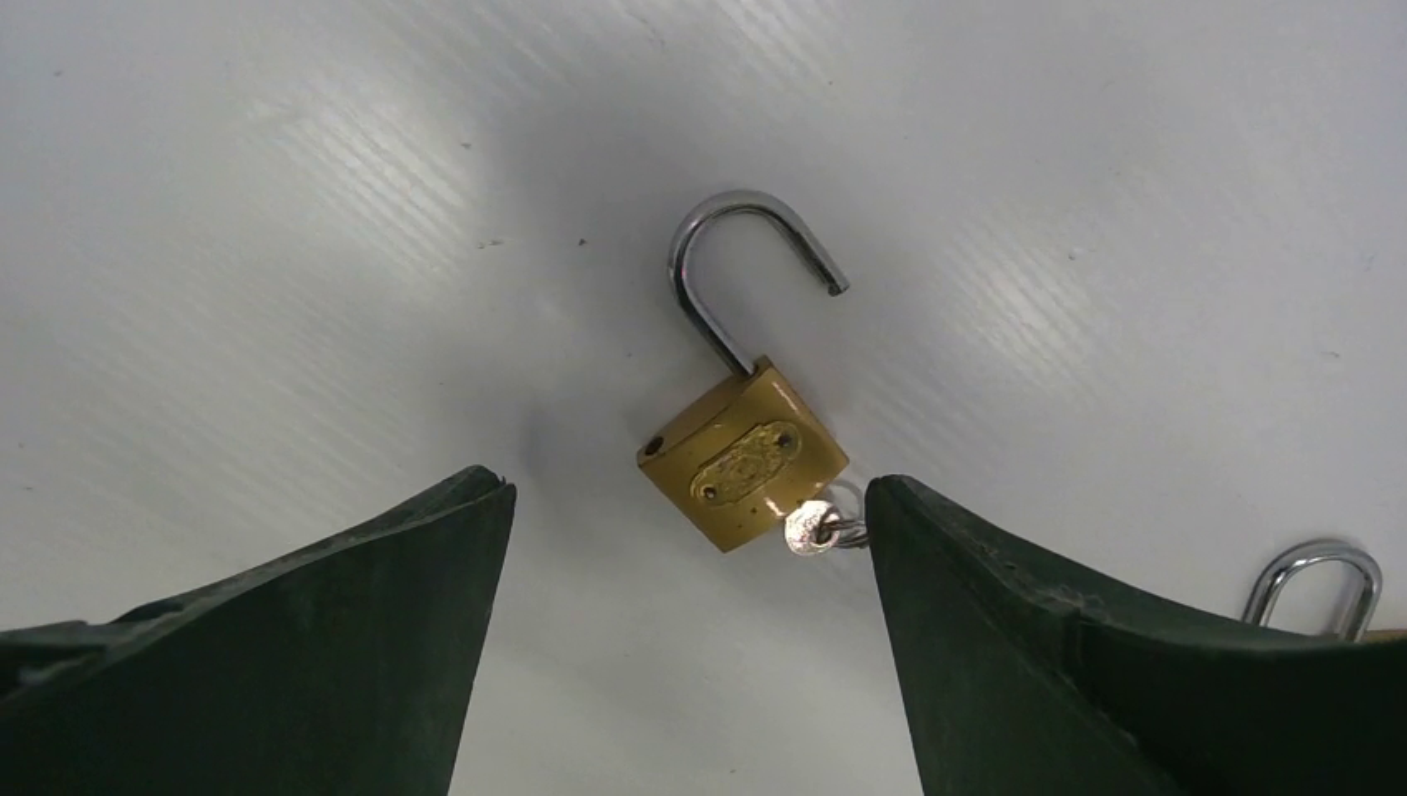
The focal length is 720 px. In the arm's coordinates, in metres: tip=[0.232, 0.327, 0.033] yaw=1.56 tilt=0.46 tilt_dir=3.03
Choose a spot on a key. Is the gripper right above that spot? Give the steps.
Key: pixel (813, 528)
Spot straight below the gripper: (684, 465)
Gap right in the image ≈ 0.031 m
Gap up in the image ≈ -0.024 m
Image right, in the arm's axes = (cos(yaw), sin(yaw)) = (cos(1.56), sin(1.56)) = (0.011, 1.000)
Image up, in the arm's axes = (-sin(yaw), cos(yaw)) = (-1.000, 0.011)
Move = gap right × image right + gap up × image up = 0.031 × (0.011, 1.000) + (-0.024) × (-1.000, 0.011) = (0.024, 0.031) m
New position = tip + move = (0.232, 0.327) + (0.024, 0.031) = (0.256, 0.358) m
Distance to move = √(0.024² + 0.031²) = 0.039 m
Lined up (within 0.02 m)? 0.039 ≥ 0.02, so no
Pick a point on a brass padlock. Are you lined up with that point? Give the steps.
Brass padlock: pixel (740, 456)
Spot straight below the gripper: (684, 465)
Gap right in the image ≈ 0.012 m
Gap up in the image ≈ 0.002 m
Image right, in the arm's axes = (cos(yaw), sin(yaw)) = (cos(1.56), sin(1.56)) = (0.011, 1.000)
Image up, in the arm's axes = (-sin(yaw), cos(yaw)) = (-1.000, 0.011)
Move = gap right × image right + gap up × image up = 0.012 × (0.011, 1.000) + 0.002 × (-1.000, 0.011) = (-0.002, 0.012) m
New position = tip + move = (0.232, 0.327) + (-0.002, 0.012) = (0.230, 0.339) m
Distance to move = √((-0.002)² + 0.012²) = 0.012 m
Lined up (within 0.02 m)? 0.012 < 0.02, so yes
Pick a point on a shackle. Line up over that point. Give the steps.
Shackle: pixel (1319, 581)
Spot straight below the gripper: (684, 465)
Gap right in the image ≈ 0.178 m
Gap up in the image ≈ -0.049 m
Image right, in the arm's axes = (cos(yaw), sin(yaw)) = (cos(1.56), sin(1.56)) = (0.011, 1.000)
Image up, in the arm's axes = (-sin(yaw), cos(yaw)) = (-1.000, 0.011)
Move = gap right × image right + gap up × image up = 0.178 × (0.011, 1.000) + (-0.049) × (-1.000, 0.011) = (0.051, 0.177) m
New position = tip + move = (0.232, 0.327) + (0.051, 0.177) = (0.283, 0.504) m
Distance to move = √(0.051² + 0.177²) = 0.184 m
Lined up before moving (within 0.02 m)? 0.184 ≥ 0.02, so no
